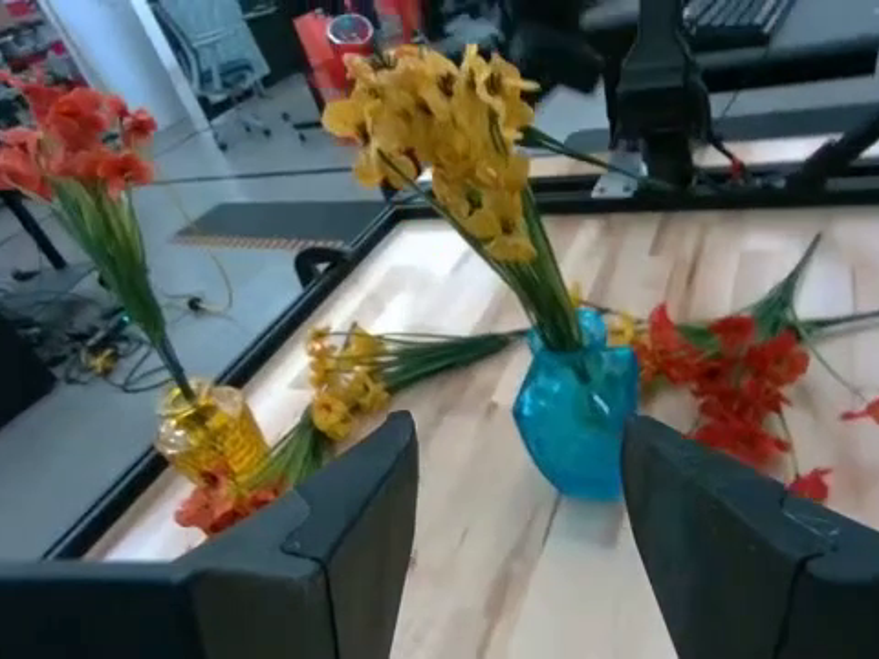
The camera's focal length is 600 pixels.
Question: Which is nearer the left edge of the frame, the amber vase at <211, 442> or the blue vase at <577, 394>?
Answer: the amber vase

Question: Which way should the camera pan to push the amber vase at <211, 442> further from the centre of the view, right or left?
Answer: right

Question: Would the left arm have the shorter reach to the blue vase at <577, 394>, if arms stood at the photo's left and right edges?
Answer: no

